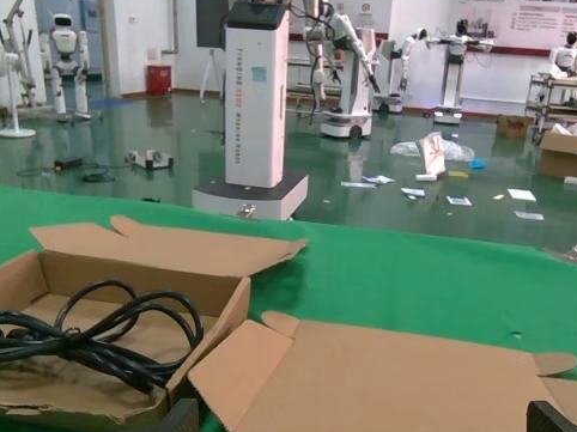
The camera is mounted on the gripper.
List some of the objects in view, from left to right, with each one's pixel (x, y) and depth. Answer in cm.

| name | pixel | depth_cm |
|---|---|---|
| white humanoid robot | [72, 46] | 551.8 |
| red box | [158, 78] | 683.0 |
| white humanoid robot | [389, 99] | 652.2 |
| white humanoid robot | [449, 110] | 635.8 |
| clear plastic bag | [454, 152] | 471.6 |

